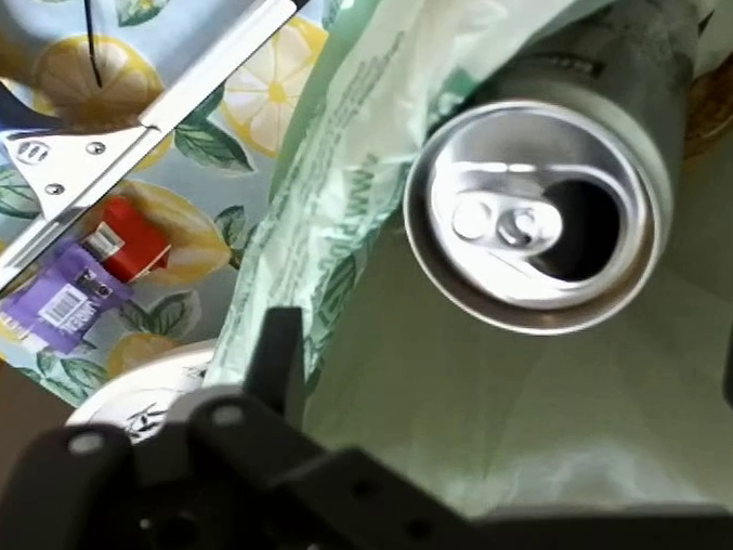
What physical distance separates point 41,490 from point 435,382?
6.78 inches

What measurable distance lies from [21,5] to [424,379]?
0.27m

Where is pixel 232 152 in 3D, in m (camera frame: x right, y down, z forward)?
(-0.070, -0.064, 0.410)

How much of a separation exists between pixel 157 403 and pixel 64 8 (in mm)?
242

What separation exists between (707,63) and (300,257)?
0.20 meters

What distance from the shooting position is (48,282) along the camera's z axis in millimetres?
444

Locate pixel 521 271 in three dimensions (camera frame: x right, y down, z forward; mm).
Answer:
(33, -1, 171)

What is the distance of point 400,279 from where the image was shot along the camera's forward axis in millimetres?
291

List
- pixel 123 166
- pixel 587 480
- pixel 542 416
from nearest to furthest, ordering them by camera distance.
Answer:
pixel 587 480 → pixel 542 416 → pixel 123 166

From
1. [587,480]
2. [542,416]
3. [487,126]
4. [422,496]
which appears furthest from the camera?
[542,416]

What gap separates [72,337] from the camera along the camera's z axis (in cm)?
46.9

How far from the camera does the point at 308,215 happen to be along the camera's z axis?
17.6cm

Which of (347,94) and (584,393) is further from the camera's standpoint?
(584,393)

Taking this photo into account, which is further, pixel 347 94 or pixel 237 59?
pixel 237 59

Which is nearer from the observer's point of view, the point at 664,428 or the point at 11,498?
the point at 11,498

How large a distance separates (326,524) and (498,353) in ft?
0.64

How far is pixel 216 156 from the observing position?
412 millimetres

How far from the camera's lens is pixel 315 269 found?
0.18 metres

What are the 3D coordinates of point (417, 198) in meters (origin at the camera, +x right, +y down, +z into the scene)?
(0.011, -0.016, 0.166)

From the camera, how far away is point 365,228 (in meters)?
0.17

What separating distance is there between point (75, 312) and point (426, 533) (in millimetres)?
404

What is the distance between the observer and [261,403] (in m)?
0.12

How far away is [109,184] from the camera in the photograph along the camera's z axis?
0.42 m
